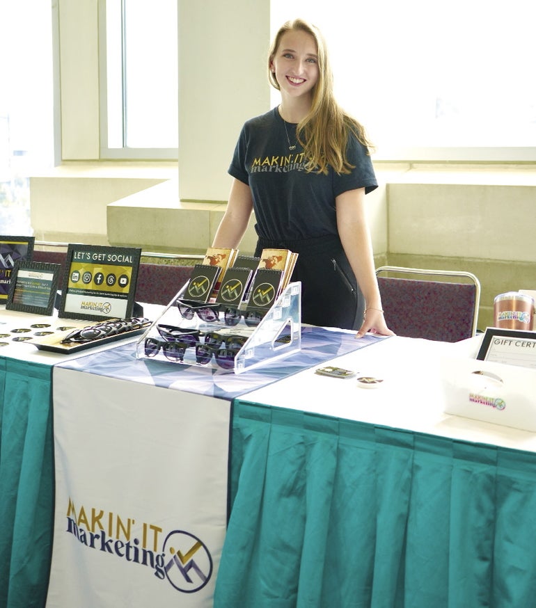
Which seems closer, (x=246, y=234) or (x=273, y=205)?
(x=273, y=205)

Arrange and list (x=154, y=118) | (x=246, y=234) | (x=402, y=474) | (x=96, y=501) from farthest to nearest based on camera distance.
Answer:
(x=154, y=118) → (x=246, y=234) → (x=96, y=501) → (x=402, y=474)

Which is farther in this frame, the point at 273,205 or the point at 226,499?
the point at 273,205

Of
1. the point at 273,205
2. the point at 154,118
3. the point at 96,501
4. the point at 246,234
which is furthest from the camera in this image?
the point at 154,118

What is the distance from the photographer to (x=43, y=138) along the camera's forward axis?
4.80 metres

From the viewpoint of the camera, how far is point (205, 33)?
11.1 ft

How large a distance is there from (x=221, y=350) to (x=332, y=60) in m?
1.04

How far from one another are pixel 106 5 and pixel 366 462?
12.8 ft

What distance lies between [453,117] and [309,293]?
1.88 meters

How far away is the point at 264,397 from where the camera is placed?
1.38 meters

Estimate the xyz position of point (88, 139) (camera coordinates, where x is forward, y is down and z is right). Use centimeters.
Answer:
(463, -102, -111)

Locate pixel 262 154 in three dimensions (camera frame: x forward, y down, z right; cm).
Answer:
(222, -45, -2)

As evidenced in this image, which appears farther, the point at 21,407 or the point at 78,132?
the point at 78,132

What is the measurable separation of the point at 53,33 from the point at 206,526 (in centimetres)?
396

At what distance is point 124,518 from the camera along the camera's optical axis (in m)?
1.48

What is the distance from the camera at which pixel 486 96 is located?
141 inches

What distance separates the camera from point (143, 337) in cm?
166

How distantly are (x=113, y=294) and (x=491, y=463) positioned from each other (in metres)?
1.18

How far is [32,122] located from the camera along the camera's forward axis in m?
4.81

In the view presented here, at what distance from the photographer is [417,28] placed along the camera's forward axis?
3.69 metres

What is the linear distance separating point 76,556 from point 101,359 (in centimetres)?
42

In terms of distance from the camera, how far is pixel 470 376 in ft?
4.10

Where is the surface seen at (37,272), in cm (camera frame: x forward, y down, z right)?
(219, -9, -68)
